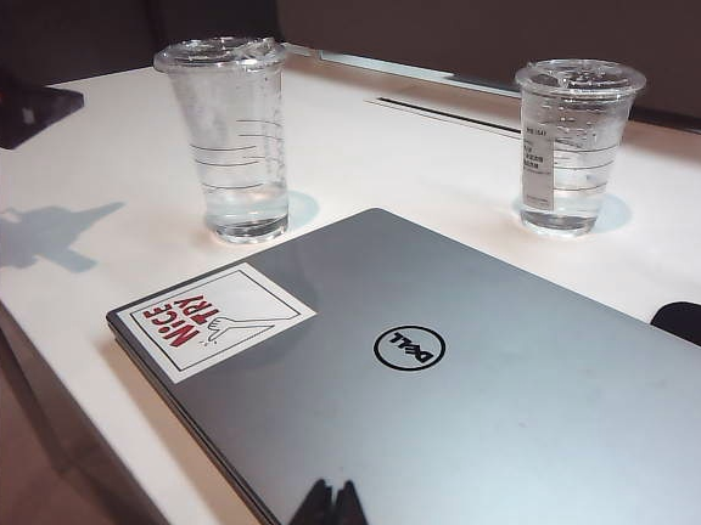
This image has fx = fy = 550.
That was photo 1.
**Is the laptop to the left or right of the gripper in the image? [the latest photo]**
Right

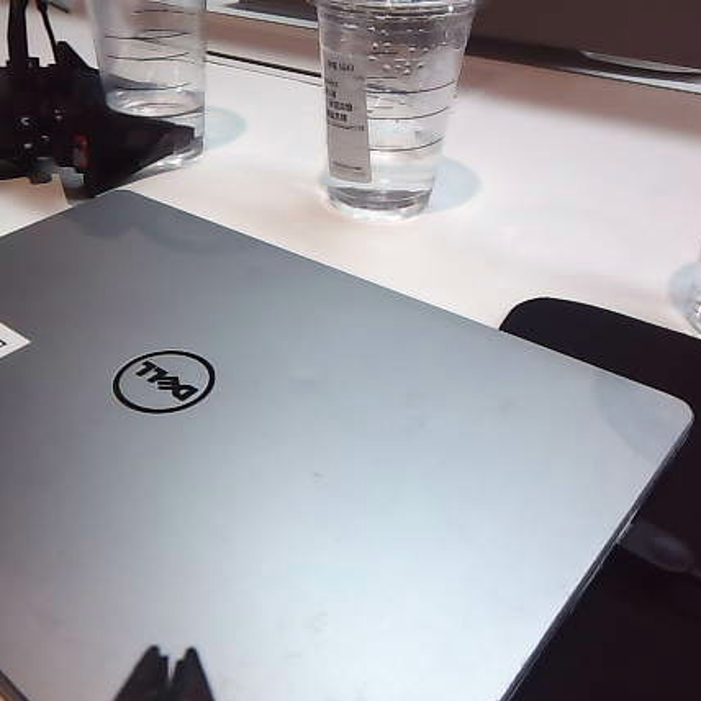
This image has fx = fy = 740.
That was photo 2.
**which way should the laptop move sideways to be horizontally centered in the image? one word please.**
Right

